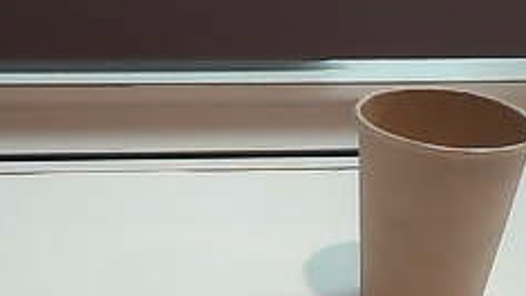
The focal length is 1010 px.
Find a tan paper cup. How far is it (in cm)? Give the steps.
Location: (421, 238)
Opposite edges: (361, 214), (506, 214)
Apparent span = 506 - 361 = 145 px
Actual span: about 5.9 cm
Distance = focal length * actual span / apparent span = 1010 * 5.9 / 145 = 41.1 cm
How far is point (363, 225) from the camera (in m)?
0.441
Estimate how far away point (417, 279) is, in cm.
43.3
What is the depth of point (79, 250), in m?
0.502
